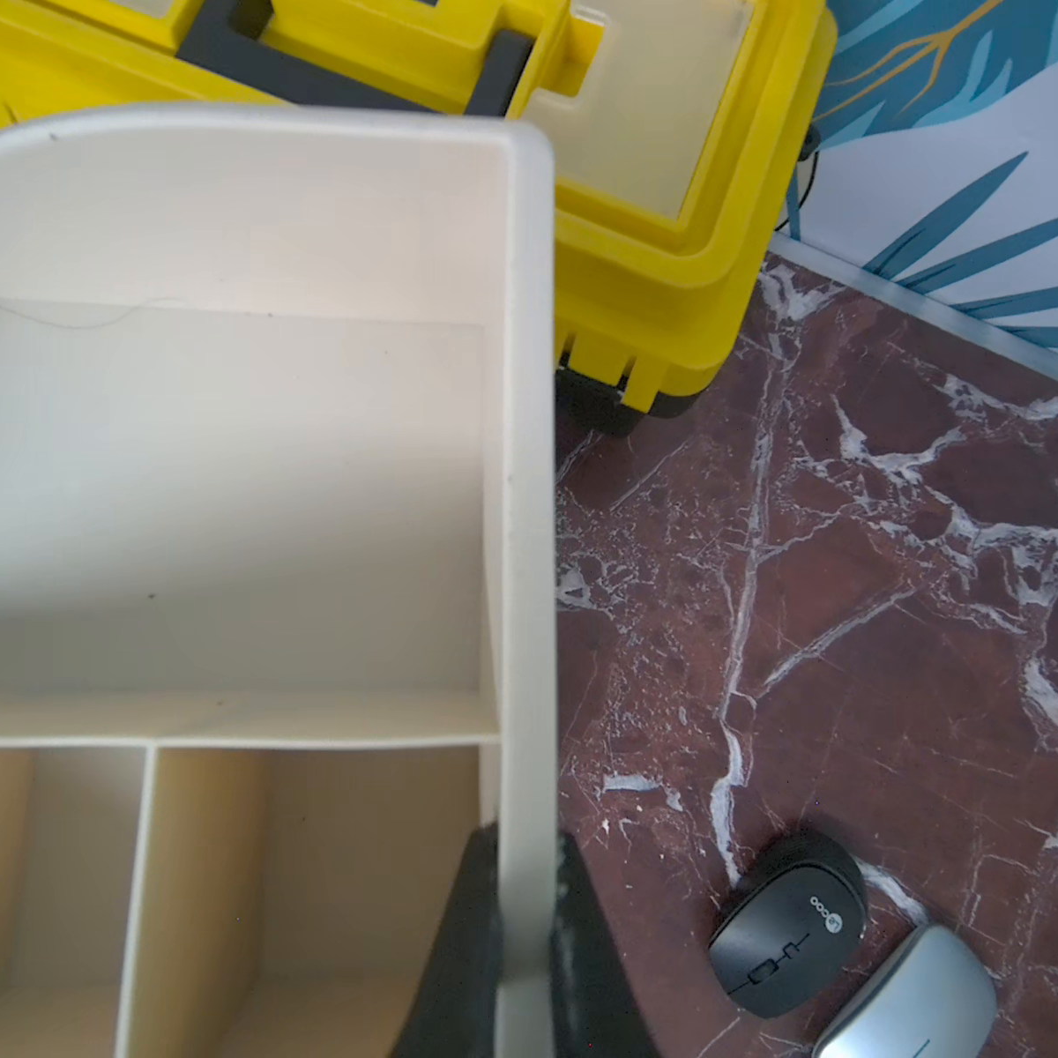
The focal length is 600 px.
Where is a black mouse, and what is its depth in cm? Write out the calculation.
Position in the image: (788, 935)
Opposite edges: (737, 1002), (843, 850)
Size in the image = sqrt((843 - 737)**2 + (1002 - 850)**2) = 185 px
Physical size ~ 10.0 cm
Distance = focal length * physical size / size in the image = 600 * 10.0 / 185 = 32.4 cm
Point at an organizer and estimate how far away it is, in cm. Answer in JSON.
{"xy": [123, 614], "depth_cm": 14.6}
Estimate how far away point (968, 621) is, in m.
0.380
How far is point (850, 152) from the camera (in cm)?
36.5
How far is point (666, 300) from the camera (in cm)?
22.4
